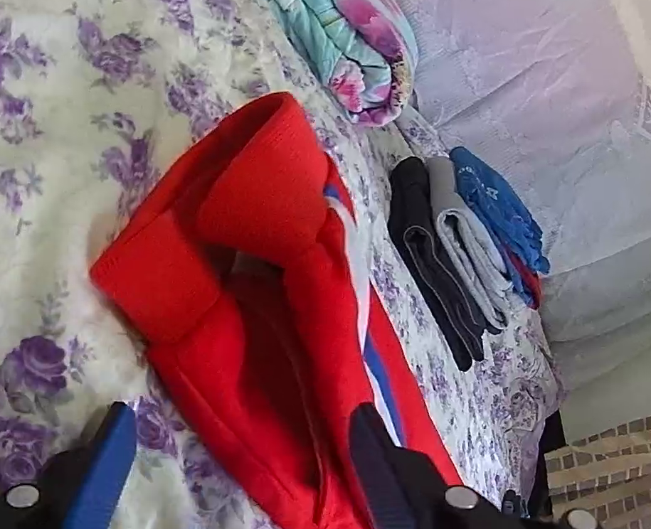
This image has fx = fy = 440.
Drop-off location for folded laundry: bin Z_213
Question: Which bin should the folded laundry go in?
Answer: Bin Z_213

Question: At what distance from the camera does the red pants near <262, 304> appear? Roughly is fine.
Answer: Approximately 15 cm.

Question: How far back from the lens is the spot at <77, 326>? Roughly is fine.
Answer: Approximately 10 cm.

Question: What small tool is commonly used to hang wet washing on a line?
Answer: A clothespin

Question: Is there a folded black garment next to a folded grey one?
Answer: Yes, they're side by side.

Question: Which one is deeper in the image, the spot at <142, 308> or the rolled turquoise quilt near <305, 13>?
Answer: The rolled turquoise quilt near <305, 13>.

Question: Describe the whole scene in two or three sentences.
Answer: A large red garment with white and blue side stripes lies on a cream sheet printed with purple flowers, with the dark and blue tips of a gripper at the bottom edge. Beyond it are folded clothes in black, grey, blue and red, and a rolled turquoise and pink floral quilt. Pale fabric fills the upper right of the view.

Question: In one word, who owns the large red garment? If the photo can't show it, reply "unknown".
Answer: Unknown

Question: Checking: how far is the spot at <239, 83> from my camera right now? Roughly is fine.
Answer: Approximately 28 cm.

